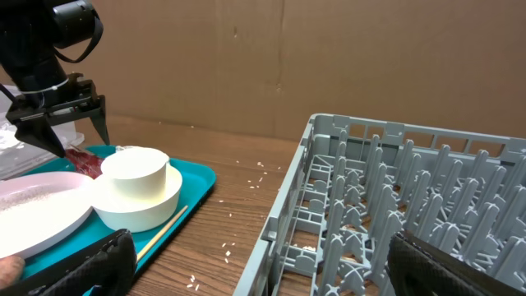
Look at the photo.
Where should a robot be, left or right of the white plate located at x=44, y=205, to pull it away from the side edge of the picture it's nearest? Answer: right
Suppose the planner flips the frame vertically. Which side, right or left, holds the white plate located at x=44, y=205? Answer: left
